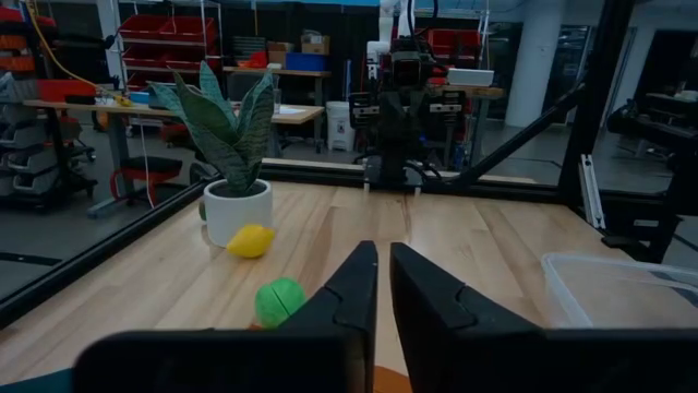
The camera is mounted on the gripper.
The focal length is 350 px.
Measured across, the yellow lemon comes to 5 centimetres.
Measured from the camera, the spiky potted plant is 44 centimetres away.
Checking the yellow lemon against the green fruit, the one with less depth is the green fruit.
